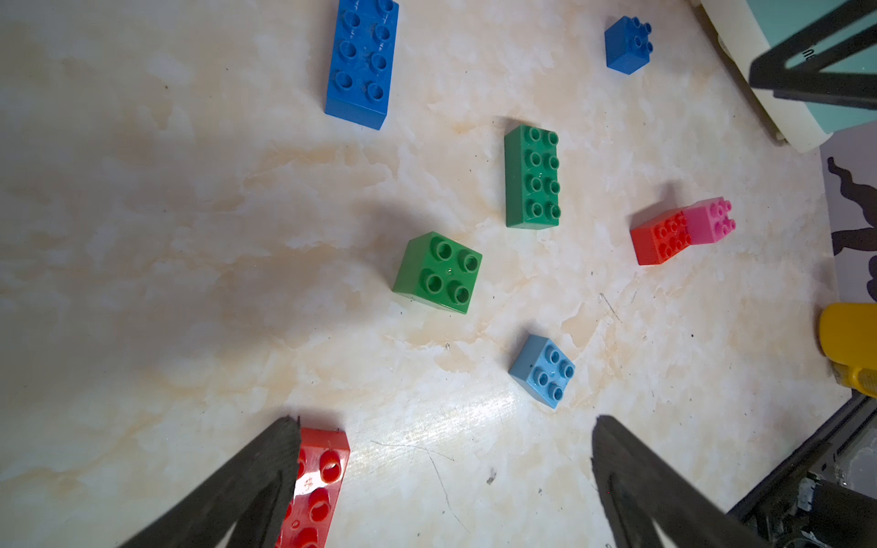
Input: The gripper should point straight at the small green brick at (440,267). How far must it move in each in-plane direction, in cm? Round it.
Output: left by 0 cm; up by 2 cm
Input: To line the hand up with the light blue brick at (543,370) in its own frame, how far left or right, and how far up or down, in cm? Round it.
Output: right by 7 cm; down by 6 cm
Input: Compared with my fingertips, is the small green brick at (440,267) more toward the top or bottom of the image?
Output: top
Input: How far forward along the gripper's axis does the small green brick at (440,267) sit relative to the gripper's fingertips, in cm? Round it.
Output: 7 cm
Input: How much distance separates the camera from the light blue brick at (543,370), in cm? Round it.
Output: 20 cm
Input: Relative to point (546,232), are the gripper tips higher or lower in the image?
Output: lower
